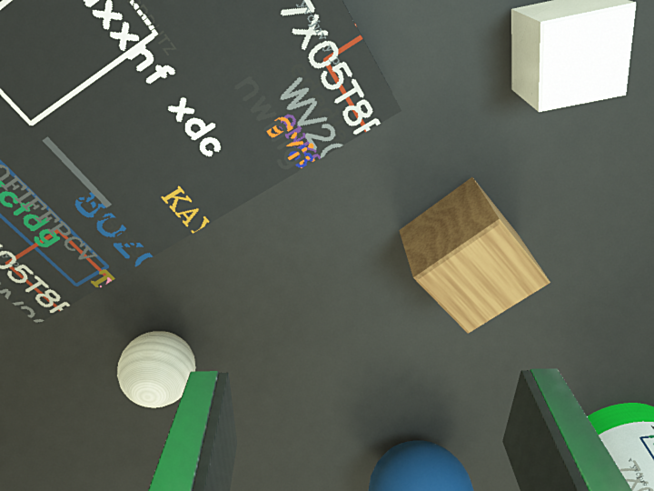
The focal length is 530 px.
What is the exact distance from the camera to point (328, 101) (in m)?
0.203

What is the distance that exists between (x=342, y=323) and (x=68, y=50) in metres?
0.186

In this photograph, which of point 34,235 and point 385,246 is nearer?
point 34,235

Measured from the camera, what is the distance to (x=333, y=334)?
0.985ft

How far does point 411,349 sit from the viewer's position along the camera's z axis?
30.9cm

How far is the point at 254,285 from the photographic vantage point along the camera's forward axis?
11.03 inches

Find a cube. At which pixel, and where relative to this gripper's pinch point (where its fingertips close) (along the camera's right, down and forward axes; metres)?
(470, 257), offset (0.052, -0.025, 0.124)

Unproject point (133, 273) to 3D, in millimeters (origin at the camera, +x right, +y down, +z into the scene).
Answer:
(-101, 14, 273)

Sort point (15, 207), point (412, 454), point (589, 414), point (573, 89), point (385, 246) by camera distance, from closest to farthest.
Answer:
point (573, 89) → point (15, 207) → point (385, 246) → point (412, 454) → point (589, 414)

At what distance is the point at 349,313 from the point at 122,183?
5.43 inches

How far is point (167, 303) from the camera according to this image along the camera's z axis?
0.284m

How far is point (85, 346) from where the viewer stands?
298 mm

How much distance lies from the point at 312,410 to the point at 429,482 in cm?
8.1

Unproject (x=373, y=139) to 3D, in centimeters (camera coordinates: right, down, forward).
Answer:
(2.1, -4.8, 23.9)

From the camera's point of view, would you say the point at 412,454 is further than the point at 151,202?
Yes

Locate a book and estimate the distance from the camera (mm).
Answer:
[160,125], 206 mm

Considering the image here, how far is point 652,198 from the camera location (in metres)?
0.261

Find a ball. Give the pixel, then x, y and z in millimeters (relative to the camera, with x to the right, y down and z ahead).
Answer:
(155,368), at (-86, 62, 263)

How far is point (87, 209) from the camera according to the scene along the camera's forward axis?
22.4 cm

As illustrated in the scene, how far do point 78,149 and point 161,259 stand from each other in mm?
76
